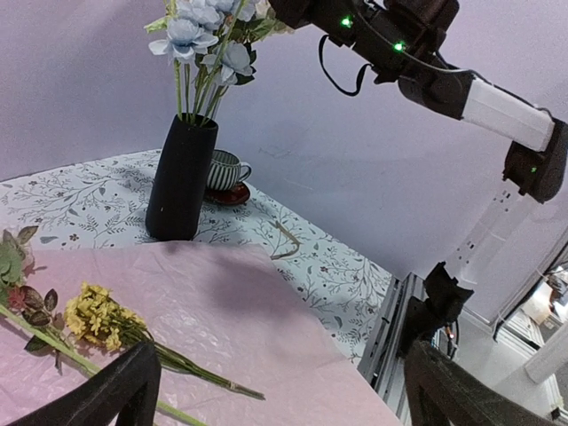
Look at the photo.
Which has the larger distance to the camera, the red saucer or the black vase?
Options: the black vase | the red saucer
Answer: the red saucer
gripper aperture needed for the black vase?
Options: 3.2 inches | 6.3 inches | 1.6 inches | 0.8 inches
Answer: 3.2 inches
